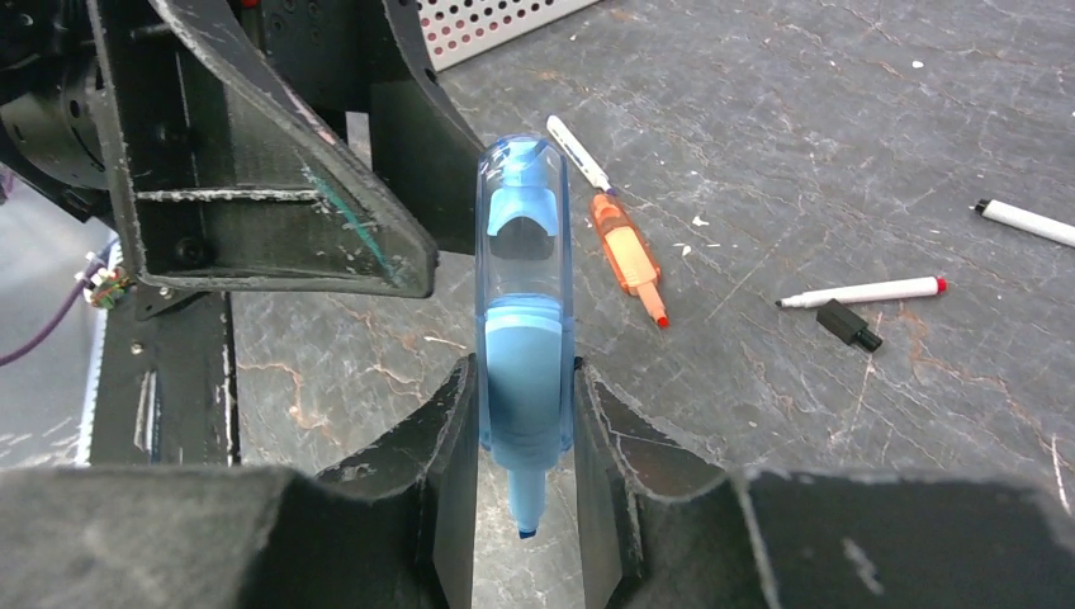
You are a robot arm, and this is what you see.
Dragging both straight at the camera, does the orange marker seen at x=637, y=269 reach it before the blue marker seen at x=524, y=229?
no
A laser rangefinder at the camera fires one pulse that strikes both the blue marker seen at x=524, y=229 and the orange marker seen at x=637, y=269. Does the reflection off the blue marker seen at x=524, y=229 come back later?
no
